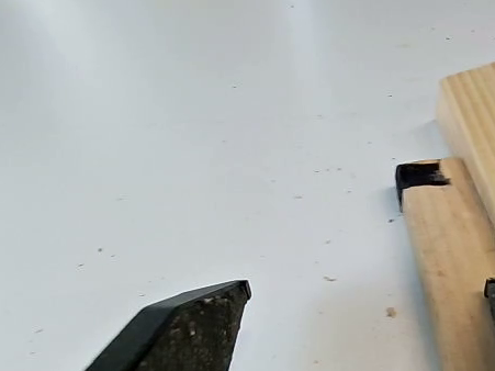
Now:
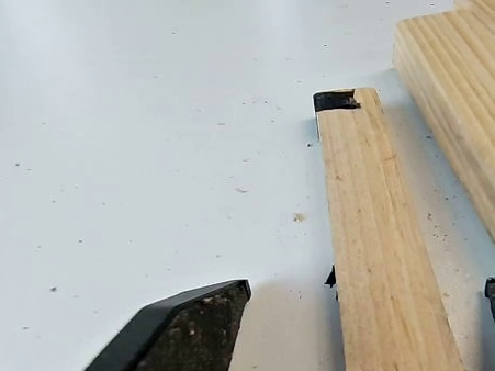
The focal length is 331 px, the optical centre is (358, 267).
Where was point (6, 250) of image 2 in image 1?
[80, 359]
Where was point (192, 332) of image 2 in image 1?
on the gripper
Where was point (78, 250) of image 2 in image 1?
hidden
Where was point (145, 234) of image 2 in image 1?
hidden
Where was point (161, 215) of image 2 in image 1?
hidden
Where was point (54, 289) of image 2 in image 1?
out of view
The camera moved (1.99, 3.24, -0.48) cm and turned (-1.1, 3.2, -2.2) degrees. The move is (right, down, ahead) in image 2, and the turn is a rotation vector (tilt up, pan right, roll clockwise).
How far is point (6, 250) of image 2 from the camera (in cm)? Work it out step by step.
Match in image 1: (80, 359)
Lens distortion: small
Corrected for the turn = (80, 359) rotated by (1.1, -3.2, 2.2) degrees = (45, 345)
Parallax in y = 345 - 250 = 95 px
Pixels from centre = 345 - 267 = 78 px
Depth = (focal length * move down - pixels from centre * move ahead) / parallax = (331 * 3.24 - 78 * (-0.48)) / 95 = (1072.44 - (-37.44)) / 95 = 1109.88 / 95 = 11.7 cm
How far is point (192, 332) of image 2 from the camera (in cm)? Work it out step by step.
Match in image 1: it moves with the camera, so can't triangulate
Depth ~ 7.1 cm
